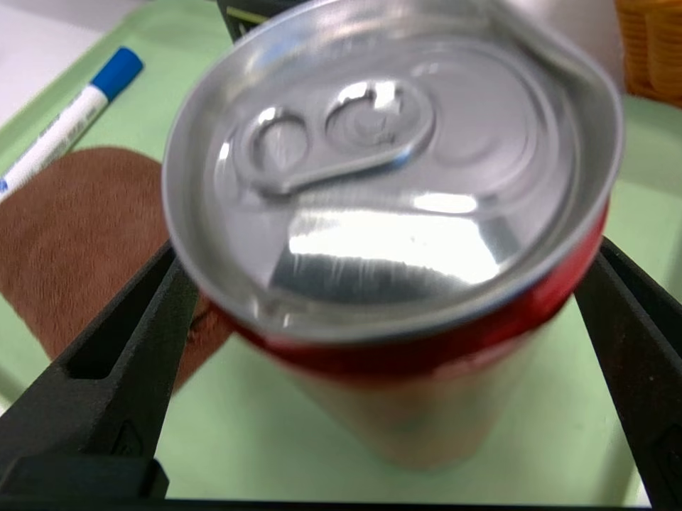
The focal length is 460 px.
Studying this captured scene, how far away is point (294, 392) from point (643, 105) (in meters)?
0.216

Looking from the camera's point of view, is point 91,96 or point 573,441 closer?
point 573,441

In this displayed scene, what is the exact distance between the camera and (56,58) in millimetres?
352

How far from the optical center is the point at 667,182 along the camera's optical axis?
8.39 inches

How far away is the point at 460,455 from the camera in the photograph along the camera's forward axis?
16.0 cm

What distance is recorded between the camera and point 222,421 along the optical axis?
0.190 meters

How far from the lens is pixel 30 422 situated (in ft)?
0.213

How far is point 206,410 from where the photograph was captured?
19.3 centimetres

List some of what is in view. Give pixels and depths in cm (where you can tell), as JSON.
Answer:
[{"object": "blue cap", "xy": [118, 73], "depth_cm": 30.3}, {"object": "folded brown towel", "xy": [77, 227], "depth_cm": 18.6}, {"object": "red can", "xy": [382, 178]}]

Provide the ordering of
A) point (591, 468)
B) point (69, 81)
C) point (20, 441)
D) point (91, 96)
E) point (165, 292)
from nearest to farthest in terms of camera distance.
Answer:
point (20, 441) → point (165, 292) → point (591, 468) → point (91, 96) → point (69, 81)

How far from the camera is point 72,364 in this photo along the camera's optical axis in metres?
0.076

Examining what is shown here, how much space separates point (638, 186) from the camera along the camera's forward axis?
215mm

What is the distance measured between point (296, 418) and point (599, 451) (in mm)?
113

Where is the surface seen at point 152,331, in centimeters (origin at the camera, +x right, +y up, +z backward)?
(-3.5, -1.4, -8.4)

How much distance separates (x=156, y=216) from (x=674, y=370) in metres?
0.178

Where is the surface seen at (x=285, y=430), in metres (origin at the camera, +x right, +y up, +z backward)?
(-0.022, -0.070, -0.184)

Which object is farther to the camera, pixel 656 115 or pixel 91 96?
pixel 91 96
